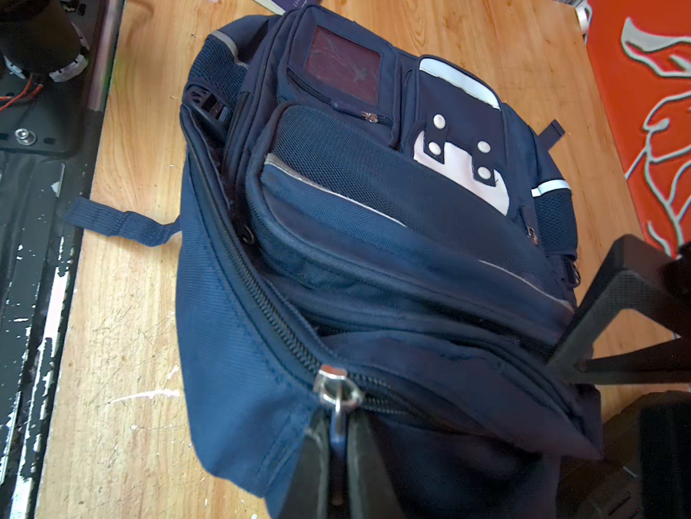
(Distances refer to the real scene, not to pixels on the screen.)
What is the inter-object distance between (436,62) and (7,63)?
1.319 ft

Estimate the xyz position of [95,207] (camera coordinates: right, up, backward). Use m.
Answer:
(-0.227, 0.045, -0.280)

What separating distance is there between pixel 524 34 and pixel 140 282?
0.660 meters

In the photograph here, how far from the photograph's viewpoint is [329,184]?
178 millimetres

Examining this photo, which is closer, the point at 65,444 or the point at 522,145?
the point at 65,444

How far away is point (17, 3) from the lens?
0.221 m

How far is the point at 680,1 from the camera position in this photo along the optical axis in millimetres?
460

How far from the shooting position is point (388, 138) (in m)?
0.268

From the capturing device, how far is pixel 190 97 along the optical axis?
7.85 inches

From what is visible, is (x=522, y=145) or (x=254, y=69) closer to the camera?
(x=254, y=69)

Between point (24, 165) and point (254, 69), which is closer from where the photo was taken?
point (254, 69)

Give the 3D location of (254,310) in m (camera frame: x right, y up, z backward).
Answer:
(-0.033, -0.017, -0.116)

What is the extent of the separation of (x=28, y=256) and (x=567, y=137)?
677 millimetres

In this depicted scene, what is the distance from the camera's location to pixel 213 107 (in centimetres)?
20.3

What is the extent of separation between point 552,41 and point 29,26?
2.317 feet

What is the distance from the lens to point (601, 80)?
56.2 centimetres

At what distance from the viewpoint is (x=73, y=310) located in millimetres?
263
